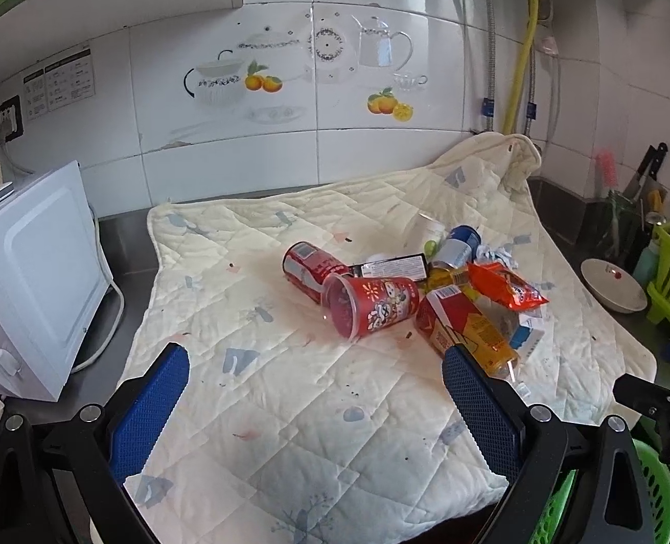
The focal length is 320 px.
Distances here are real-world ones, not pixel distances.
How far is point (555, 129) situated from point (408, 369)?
0.757 m

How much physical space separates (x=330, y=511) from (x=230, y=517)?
0.091m

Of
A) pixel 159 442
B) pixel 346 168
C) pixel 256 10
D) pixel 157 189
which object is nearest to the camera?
pixel 159 442

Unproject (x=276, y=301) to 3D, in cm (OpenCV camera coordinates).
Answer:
(-8.9, 4.5, 47.2)

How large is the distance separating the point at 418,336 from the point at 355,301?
0.383 ft

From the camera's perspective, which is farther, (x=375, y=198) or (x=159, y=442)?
(x=375, y=198)

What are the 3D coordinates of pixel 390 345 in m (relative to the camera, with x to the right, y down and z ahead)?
(0.073, 0.096, 0.400)

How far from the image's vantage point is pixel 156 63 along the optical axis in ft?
1.252

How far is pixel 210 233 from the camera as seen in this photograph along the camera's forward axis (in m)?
0.542

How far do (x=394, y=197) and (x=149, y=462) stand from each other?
0.591 m

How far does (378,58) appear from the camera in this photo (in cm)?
48.7

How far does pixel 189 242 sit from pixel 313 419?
0.396m

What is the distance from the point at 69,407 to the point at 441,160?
30.87 inches

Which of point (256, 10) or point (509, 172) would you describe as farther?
point (509, 172)

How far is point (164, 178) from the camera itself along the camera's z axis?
499 mm

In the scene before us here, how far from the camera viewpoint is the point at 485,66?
535mm

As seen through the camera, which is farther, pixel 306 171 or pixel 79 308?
pixel 306 171

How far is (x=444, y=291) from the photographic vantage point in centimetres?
38.8

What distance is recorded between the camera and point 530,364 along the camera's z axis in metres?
0.352

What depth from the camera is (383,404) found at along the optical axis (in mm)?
325

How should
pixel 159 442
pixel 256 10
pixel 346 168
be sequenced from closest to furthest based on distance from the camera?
pixel 159 442 → pixel 256 10 → pixel 346 168

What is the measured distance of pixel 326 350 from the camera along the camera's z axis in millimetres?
393

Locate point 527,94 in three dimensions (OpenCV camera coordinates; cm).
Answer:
(47.2, -41.6, 56.3)
